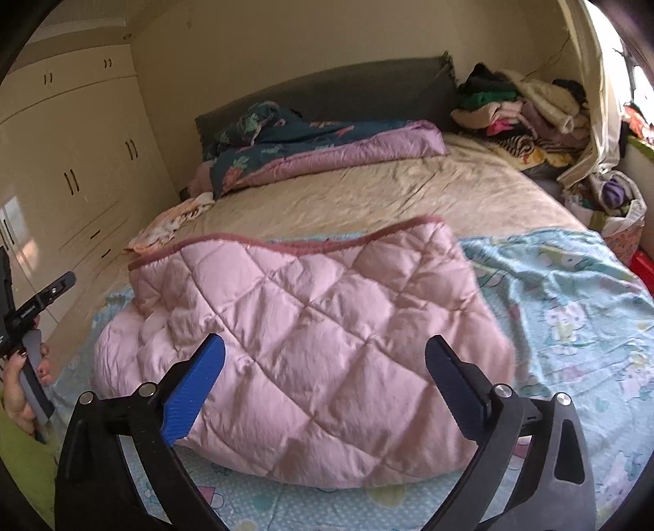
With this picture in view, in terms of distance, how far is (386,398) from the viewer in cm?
16.0

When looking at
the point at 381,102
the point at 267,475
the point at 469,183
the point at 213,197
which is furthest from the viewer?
the point at 381,102

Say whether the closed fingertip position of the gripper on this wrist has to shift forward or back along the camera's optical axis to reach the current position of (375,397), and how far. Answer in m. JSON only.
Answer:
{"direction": "forward", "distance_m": 0.035}

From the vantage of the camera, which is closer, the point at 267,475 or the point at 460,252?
the point at 267,475

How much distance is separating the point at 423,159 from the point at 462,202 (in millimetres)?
482

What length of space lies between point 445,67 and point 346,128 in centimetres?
105.6

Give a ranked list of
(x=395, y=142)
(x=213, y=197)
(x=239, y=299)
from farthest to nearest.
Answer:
(x=213, y=197) > (x=395, y=142) > (x=239, y=299)

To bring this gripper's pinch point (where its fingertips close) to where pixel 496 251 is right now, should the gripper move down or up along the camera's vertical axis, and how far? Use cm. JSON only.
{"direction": "up", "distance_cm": 6.5}

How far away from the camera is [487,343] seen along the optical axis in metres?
0.163

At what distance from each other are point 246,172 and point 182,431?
126.5cm

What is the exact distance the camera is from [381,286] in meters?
0.255

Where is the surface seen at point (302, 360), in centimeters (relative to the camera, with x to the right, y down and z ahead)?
(-2.0, 7.9, 20.3)

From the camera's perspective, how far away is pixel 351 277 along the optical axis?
27.6 cm

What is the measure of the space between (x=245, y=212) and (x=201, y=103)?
1870 mm

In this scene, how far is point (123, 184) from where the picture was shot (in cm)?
174.5

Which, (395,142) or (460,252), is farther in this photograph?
(395,142)

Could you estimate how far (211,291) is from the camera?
252 mm

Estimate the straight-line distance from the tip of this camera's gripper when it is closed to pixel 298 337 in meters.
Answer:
0.099

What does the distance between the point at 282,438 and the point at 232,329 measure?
117mm

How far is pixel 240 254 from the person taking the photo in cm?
28.5

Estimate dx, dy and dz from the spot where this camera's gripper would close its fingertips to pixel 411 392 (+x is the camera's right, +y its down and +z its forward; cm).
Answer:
(6.1, 5.3, 2.8)

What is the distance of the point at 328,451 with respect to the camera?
0.150m

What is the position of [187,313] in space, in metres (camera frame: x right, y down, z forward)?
(-0.152, 0.051, 0.243)

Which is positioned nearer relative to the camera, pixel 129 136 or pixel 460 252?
pixel 460 252

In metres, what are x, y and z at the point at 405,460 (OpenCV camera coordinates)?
(0.060, 0.145, 0.139)

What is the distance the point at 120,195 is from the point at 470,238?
2659 millimetres

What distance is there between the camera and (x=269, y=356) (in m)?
0.212
